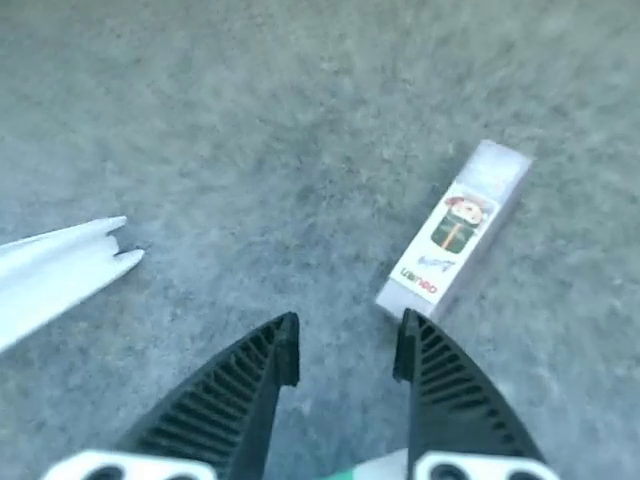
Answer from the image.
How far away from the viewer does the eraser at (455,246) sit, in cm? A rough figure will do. 13 cm
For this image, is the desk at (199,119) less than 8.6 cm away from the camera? No
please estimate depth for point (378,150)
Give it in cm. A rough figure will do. 17 cm
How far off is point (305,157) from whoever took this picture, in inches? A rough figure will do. 7 in
